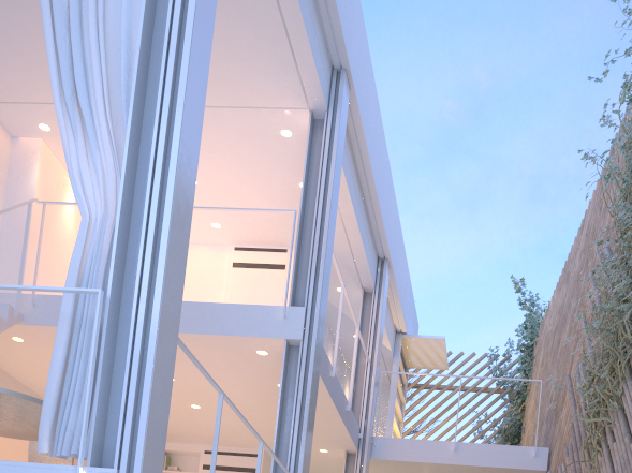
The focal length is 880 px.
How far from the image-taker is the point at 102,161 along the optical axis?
3.07m

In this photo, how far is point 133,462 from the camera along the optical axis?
98.2 inches

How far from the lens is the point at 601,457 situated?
413 centimetres

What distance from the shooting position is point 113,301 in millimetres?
2730

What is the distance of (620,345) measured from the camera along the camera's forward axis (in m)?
4.04

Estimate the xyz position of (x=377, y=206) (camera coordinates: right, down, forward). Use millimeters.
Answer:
(389, -173, 6275)

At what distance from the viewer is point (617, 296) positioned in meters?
4.41

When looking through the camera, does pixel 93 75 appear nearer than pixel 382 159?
Yes

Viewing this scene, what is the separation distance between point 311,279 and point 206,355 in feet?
2.35

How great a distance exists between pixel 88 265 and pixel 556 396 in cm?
421

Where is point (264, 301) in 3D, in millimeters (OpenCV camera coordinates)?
(-343, 397, 6251)

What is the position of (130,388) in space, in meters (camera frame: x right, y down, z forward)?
(-0.52, 0.39, 2.57)

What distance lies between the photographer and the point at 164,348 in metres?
2.68

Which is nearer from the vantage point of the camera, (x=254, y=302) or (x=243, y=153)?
(x=243, y=153)

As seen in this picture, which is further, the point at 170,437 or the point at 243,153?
the point at 170,437

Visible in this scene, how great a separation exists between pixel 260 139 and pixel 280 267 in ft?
3.60

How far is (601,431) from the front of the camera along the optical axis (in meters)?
4.27

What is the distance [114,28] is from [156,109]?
38 centimetres

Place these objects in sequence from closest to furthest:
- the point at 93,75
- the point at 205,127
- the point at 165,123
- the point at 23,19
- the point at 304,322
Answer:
the point at 165,123 < the point at 93,75 < the point at 304,322 < the point at 23,19 < the point at 205,127

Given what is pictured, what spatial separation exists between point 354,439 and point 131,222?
351cm

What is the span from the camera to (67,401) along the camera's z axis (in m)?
2.72

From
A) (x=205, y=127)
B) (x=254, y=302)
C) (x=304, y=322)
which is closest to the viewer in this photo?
(x=304, y=322)

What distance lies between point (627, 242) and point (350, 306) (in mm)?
1876
